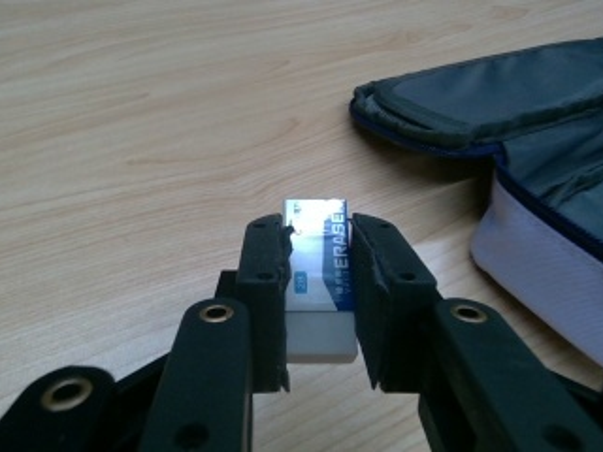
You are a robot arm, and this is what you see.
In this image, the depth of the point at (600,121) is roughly 8 inches.
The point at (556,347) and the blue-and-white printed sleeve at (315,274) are 5 inches apart.
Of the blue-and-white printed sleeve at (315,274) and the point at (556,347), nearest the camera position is the blue-and-white printed sleeve at (315,274).
